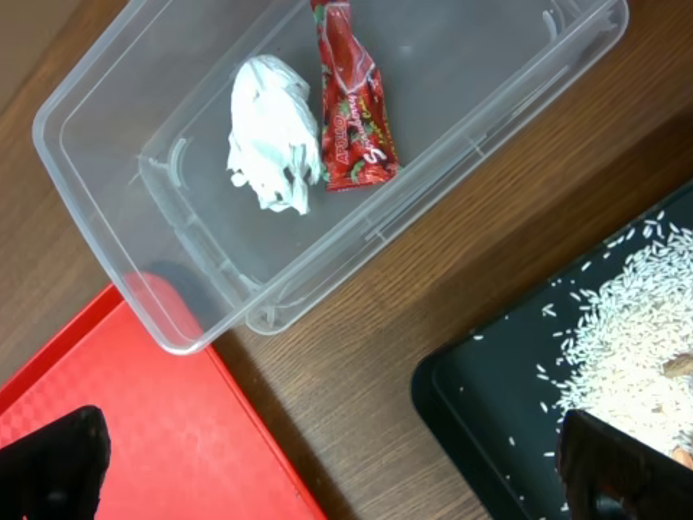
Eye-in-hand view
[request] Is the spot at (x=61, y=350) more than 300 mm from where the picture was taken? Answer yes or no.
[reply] Yes.
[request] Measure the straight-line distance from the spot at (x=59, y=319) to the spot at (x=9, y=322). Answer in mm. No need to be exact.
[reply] 62 mm.
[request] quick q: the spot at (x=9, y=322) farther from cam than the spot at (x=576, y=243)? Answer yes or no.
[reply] Yes.
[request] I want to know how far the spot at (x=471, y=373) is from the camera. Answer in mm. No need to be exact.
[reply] 309 mm.
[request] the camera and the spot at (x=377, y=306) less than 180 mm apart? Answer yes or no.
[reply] No.
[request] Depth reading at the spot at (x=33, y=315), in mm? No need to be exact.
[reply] 415 mm.
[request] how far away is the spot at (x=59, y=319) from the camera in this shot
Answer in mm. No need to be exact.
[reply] 407 mm.
